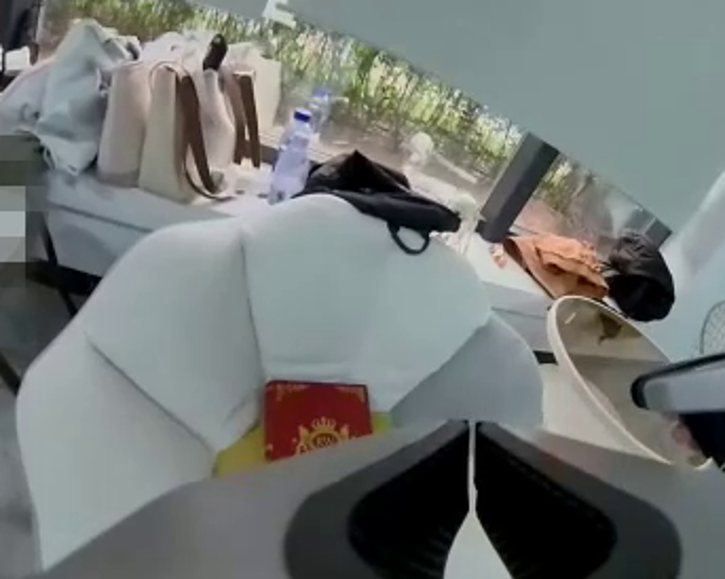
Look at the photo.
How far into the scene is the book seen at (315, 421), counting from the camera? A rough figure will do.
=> ~53 cm
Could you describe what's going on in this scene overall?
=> A gripper is pointed at a white, padded-looking seat with a red and gold item resting on it. Behind it, bags, bottles and clothing are piled on a pale surface beside a window. Green plants can be seen outside.
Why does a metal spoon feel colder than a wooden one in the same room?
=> Metal conducts heat away from your hand faster than wood does.
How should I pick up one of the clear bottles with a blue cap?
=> Grip it gently and keep it upright
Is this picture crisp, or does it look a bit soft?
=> A bit soft and blurry
